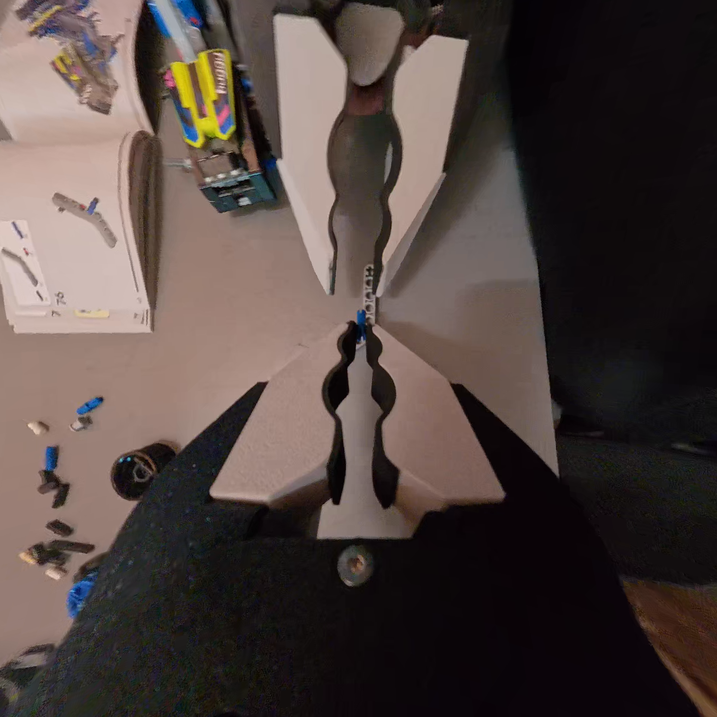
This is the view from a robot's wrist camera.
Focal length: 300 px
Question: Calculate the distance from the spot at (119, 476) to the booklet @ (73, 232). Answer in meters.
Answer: 0.160 meters

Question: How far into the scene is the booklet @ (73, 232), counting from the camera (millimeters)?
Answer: 195 millimeters

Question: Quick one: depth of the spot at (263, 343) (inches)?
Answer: 8.0 inches

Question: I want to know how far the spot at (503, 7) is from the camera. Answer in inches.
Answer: 4.1 inches

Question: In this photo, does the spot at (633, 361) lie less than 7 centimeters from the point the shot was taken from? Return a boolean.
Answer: false

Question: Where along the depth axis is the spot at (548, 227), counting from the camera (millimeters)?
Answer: 174 millimeters

